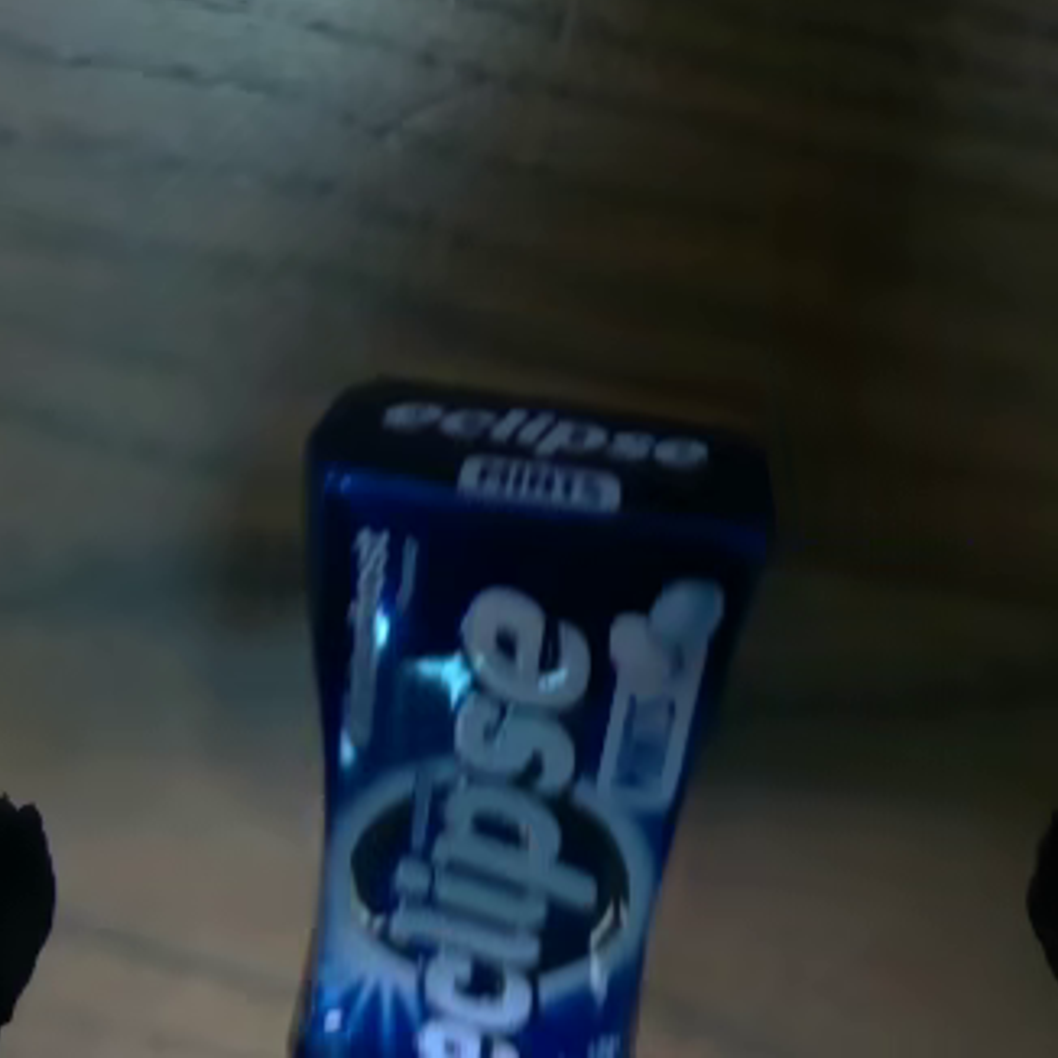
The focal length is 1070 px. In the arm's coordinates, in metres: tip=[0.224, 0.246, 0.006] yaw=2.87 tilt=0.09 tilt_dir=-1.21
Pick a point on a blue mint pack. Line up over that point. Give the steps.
Blue mint pack: pixel (520, 741)
Going straight down, the gripper lands at: (555, 810)
Offset right in the image ≈ -0.003 m
Offset up in the image ≈ 0.012 m
Image right, in the arm's axes = (cos(yaw), sin(yaw)) = (cos(2.87), sin(2.87)) = (-0.963, 0.268)
Image up, in the arm's axes = (-sin(yaw), cos(yaw)) = (-0.268, -0.963)
Move = offset right * image right + offset up * image up = -0.003 * (-0.963, 0.268) + 0.012 * (-0.268, -0.963) = (0.000, -0.012) m
New position = tip + move = (0.224, 0.246) + (0.000, -0.012) = (0.224, 0.234) m
Length of the move = sqrt(0.000^2 + (-0.012)^2) = 0.012 m
Lined up before moving (within 0.02 m)? 0.012 < 0.02, so yes
